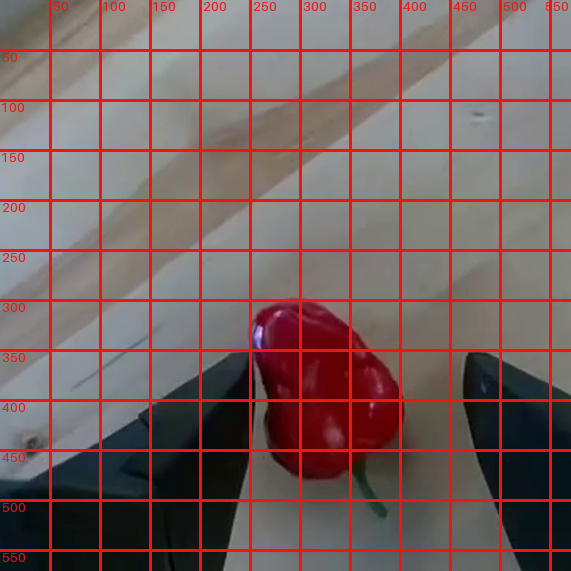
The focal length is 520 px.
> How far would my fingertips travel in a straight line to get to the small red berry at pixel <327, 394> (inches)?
0.7 inches
